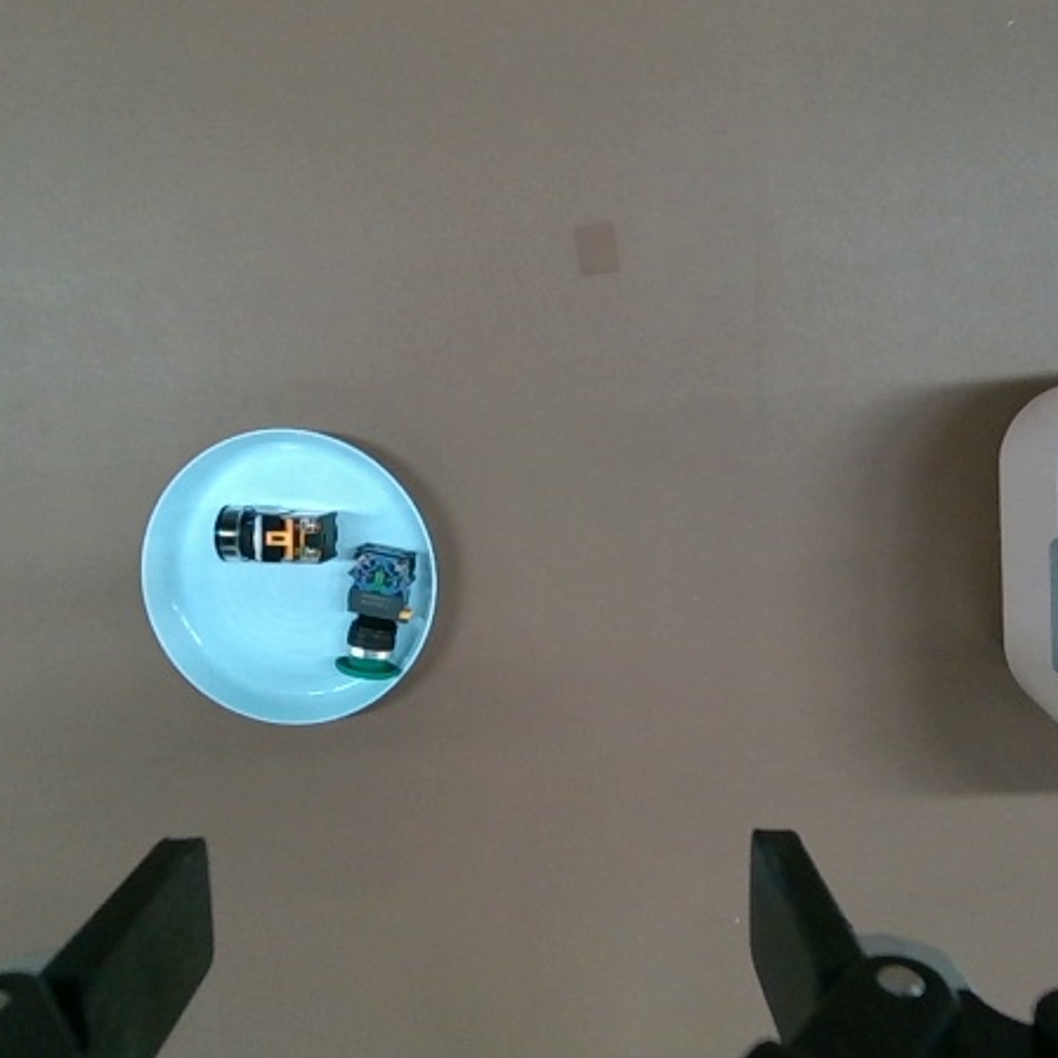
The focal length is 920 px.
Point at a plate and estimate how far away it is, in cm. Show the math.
Location: (256, 631)
Edge pixels: (142, 577), (435, 577)
Apparent size = 435 - 142 = 293 px
Real size ≈ 18.5 cm
Depth = focal length · real size / apparent size = 920 · 18.5 / 293 = 58.1 cm
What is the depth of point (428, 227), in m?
0.549
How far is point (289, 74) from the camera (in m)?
0.544
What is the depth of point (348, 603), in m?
0.577
